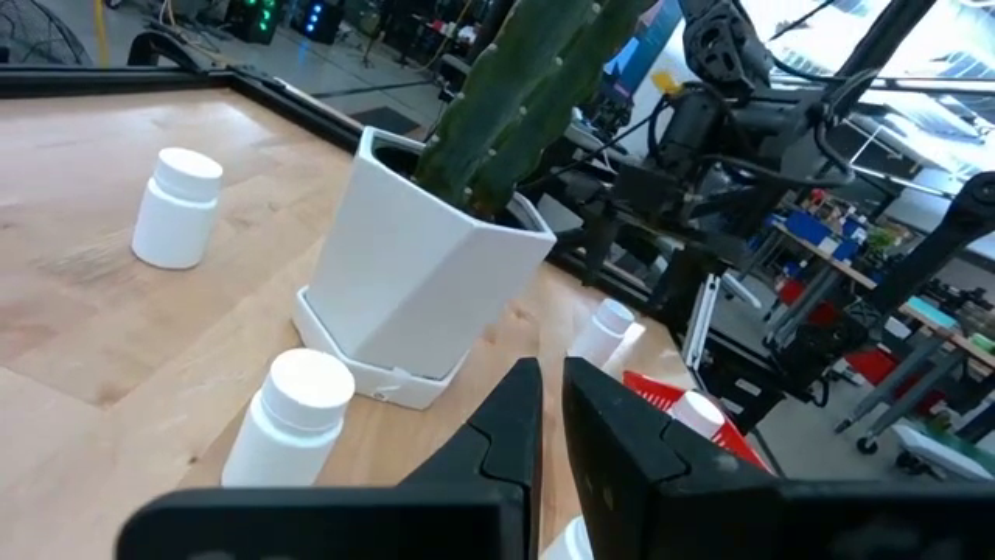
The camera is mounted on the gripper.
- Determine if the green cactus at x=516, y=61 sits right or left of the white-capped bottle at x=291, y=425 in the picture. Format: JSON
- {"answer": "right"}
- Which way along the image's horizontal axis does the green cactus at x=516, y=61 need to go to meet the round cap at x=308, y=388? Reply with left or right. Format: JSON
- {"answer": "left"}
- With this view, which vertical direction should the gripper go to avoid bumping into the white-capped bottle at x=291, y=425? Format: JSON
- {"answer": "up"}
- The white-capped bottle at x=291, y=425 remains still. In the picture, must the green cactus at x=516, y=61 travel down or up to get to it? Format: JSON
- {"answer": "down"}
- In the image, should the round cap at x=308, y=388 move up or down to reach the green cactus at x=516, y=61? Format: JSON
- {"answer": "up"}
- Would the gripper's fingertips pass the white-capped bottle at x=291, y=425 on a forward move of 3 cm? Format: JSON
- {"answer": false}
